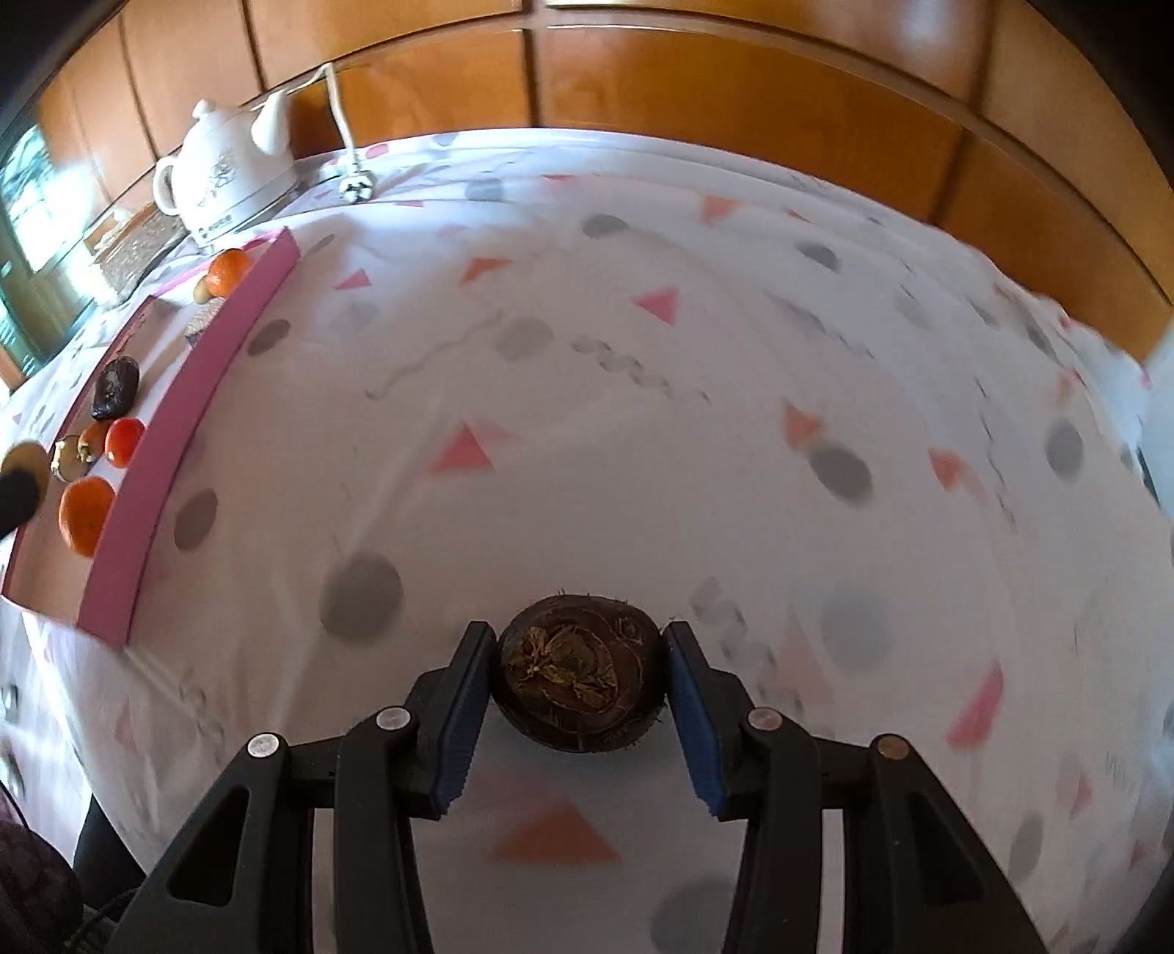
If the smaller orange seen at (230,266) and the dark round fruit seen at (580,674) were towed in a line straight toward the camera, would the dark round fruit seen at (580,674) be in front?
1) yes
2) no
1
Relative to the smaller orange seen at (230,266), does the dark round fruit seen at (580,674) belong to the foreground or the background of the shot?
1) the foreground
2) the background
1
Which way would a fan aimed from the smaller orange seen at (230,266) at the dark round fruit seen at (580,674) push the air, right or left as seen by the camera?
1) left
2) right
2
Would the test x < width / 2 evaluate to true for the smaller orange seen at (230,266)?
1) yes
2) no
1
